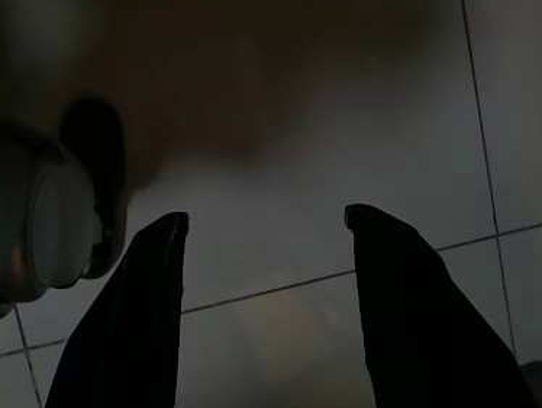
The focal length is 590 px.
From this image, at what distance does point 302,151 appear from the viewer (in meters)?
0.634

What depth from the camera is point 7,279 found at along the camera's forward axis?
0.250m

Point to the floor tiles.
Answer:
(309, 93)

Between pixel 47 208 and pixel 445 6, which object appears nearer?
pixel 47 208

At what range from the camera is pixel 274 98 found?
0.615m

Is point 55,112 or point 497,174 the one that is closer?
point 55,112

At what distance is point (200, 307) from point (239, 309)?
4.3 centimetres

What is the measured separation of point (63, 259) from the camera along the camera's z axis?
12.24 inches

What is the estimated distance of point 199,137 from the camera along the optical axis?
23.90 inches

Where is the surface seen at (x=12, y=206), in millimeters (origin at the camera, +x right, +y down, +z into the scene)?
(-107, 1, 235)

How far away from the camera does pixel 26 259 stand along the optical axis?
254 mm

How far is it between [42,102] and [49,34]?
0.069 meters

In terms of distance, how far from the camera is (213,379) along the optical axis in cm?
66.6

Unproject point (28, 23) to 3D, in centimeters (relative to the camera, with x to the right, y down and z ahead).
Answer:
(-24.0, -17.8, 54.5)

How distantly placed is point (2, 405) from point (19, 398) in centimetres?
1.9

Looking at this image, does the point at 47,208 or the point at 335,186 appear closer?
the point at 47,208

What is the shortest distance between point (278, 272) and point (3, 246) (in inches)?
17.89

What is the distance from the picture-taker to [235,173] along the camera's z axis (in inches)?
24.57
